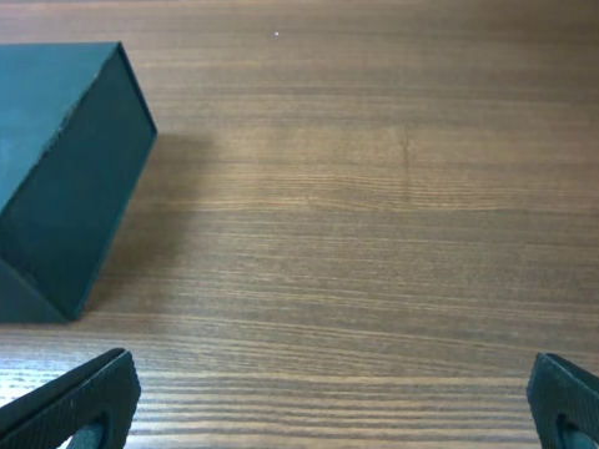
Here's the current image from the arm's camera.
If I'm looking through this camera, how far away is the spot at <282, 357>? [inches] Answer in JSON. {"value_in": 8.8}
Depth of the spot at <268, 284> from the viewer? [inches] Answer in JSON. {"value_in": 10.0}
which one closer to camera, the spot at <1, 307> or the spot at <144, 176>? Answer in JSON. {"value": "spot at <1, 307>"}
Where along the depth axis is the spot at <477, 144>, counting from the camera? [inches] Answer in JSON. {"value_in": 12.8}
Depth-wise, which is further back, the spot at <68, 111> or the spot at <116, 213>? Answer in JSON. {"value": "spot at <116, 213>"}
